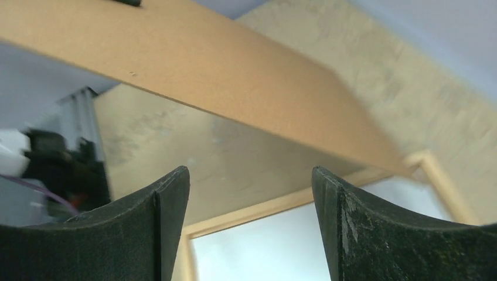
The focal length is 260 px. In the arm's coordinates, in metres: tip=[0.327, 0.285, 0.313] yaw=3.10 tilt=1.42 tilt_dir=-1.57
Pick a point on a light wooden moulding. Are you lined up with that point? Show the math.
Light wooden moulding: pixel (421, 161)
Spot straight below the gripper: (297, 245)
Error right in the image ~ 0.211 m
Error up in the image ~ 0.119 m
Image right, in the arm's axes = (cos(yaw), sin(yaw)) = (cos(3.10), sin(3.10)) = (-0.999, 0.042)
Image up, in the arm's axes = (-sin(yaw), cos(yaw)) = (-0.042, -0.999)
Move = error right * image right + error up * image up = 0.211 * (-0.999, 0.042) + 0.119 * (-0.042, -0.999) = (-0.216, -0.110) m
Goal = tip + move = (0.327, 0.285) + (-0.216, -0.110) = (0.111, 0.175) m
Distance to move = sqrt((-0.216)**2 + (-0.110)**2) = 0.242 m
Lined up (within 0.02 m)? 0.242 >= 0.02, so no
